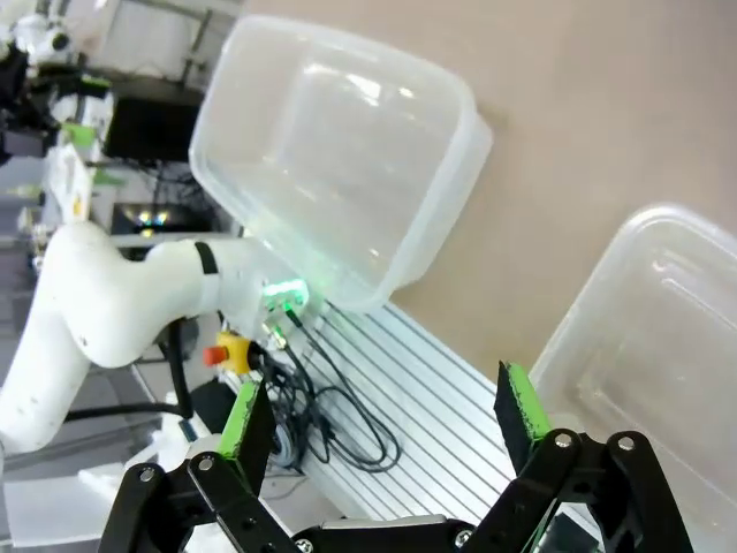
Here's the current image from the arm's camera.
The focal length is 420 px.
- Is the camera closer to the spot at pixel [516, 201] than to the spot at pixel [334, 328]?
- yep
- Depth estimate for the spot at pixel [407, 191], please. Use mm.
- ~409 mm
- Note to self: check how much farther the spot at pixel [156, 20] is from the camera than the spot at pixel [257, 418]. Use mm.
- ~1753 mm
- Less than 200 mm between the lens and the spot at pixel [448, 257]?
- nope
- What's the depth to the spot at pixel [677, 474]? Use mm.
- ~266 mm
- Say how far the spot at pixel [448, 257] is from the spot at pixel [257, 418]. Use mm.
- ~296 mm
